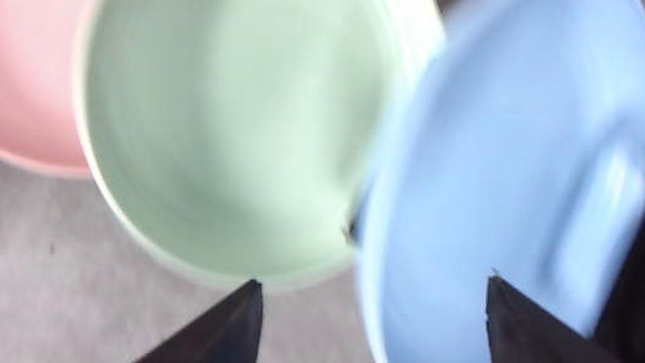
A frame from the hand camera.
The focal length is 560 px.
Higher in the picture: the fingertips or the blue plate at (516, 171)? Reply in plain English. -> In the picture, the blue plate at (516, 171) appears higher than the fingertips.
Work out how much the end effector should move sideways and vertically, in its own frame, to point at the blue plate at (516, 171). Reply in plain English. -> You'd move 6.8 cm to the right and 2.7 cm down.
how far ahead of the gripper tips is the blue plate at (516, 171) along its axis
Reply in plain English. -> About 14.0 cm.
